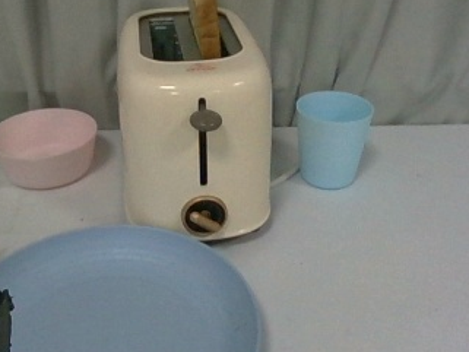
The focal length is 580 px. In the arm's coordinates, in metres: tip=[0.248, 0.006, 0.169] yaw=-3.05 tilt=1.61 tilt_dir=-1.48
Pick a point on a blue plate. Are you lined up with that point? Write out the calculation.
Blue plate: pixel (136, 324)
Where the gripper would land, going straight down: below the picture
Gap right in the picture ≈ -0.047 m
Gap up in the picture ≈ 0.253 m
Picture right, in the arm's axes = (cos(yaw), sin(yaw)) = (cos(-3.05), sin(-3.05)) = (-0.996, -0.091)
Picture up, in the arm's axes = (-sin(yaw), cos(yaw)) = (0.091, -0.996)
Move = gap right · picture right + gap up · picture up = -0.047 · (-0.996, -0.091) + 0.253 · (0.091, -0.996) = (0.070, -0.248) m
New position = tip + move = (0.248, 0.006) + (0.070, -0.248) = (0.318, -0.242) m
Length of the move = √(0.070² + (-0.248)²) = 0.258 m
Lined up (within 0.02 m)? 0.258 ≥ 0.02, so no
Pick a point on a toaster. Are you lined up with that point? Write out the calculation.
Toaster: pixel (195, 113)
Where the gripper would land, going straight down: below the picture
Gap right in the picture ≈ 0.000 m
Gap up in the picture ≈ 0.333 m
Picture right, in the arm's axes = (cos(yaw), sin(yaw)) = (cos(-3.05), sin(-3.05)) = (-0.996, -0.091)
Picture up, in the arm's axes = (-sin(yaw), cos(yaw)) = (0.091, -0.996)
Move = gap right · picture right + gap up · picture up = 0.000 · (-0.996, -0.091) + 0.333 · (0.091, -0.996) = (0.030, -0.332) m
New position = tip + move = (0.248, 0.006) + (0.030, -0.332) = (0.278, -0.326) m
Length of the move = √(0.030² + (-0.332)²) = 0.333 m
Lined up (within 0.02 m)? 0.333 ≥ 0.02, so no
